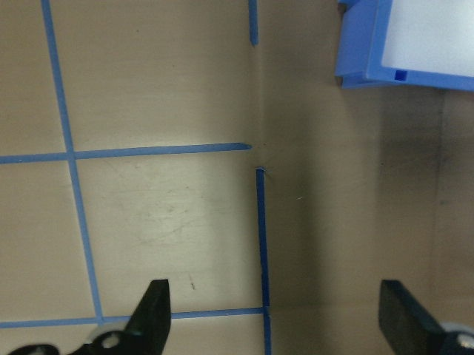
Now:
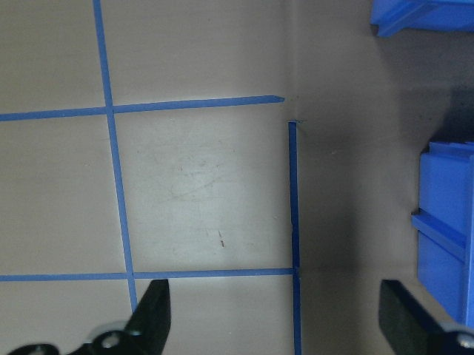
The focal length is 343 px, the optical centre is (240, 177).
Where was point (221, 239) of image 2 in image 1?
[191, 282]
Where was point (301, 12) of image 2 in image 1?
[267, 62]
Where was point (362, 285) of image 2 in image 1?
[328, 321]
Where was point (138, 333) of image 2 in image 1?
on the gripper
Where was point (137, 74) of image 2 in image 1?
[99, 120]
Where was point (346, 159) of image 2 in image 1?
[312, 204]
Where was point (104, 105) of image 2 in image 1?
[64, 151]
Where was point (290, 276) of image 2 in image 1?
[261, 315]
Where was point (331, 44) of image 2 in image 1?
[297, 94]
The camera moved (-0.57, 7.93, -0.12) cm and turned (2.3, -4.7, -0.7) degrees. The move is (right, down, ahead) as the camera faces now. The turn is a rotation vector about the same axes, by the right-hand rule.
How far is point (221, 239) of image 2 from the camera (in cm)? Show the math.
Match in image 1: (191, 282)
Lens distortion: small
Corrected for the turn = (191, 282) rotated by (-2.3, 4.7, 0.7) degrees = (218, 296)
Shift in y = 296 - 239 = 57 px
Pixels from centre = 296 - 177 = 119 px
Depth = (focal length * move down - pixels from centre * move ahead) / shift = (343 * 7.93 - 119 * (-0.12)) / 57 = (2719.99 - (-14.28)) / 57 = 2734.27 / 57 = 48.0 cm
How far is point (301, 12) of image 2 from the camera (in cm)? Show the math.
Match in image 1: (267, 62)
Lens distortion: small
Corrected for the turn = (267, 62) rotated by (-2.3, 4.7, 0.7) degrees = (296, 77)
Shift in y = 77 - 12 = 65 px
Pixels from centre = 77 - 177 = -100 px
Depth = (focal length * move down - pixels from centre * move ahead) / shift = (343 * 7.93 - (-100) * (-0.12)) / 65 = (2719.99 - 12) / 65 = 2707.99 / 65 = 41.7 cm
